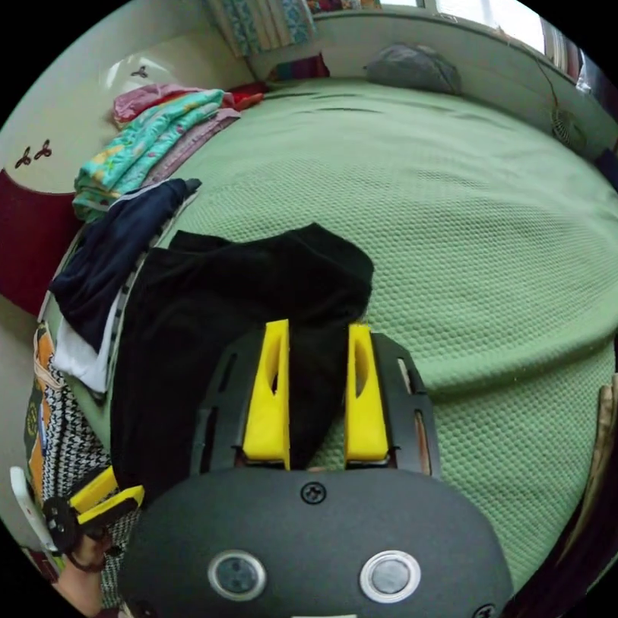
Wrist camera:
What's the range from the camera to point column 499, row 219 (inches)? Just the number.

7.3

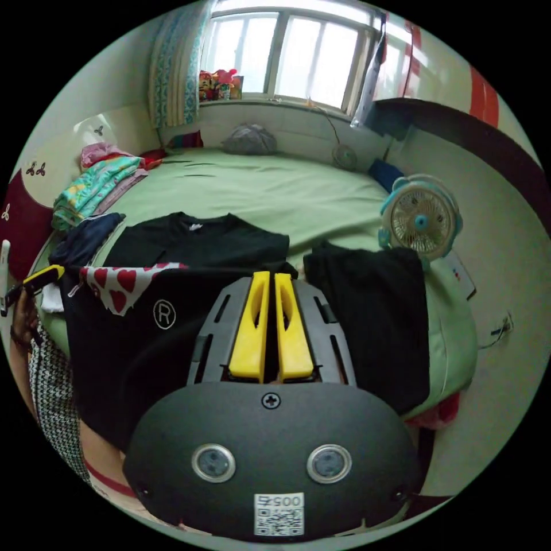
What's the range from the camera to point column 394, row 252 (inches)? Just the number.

11.5

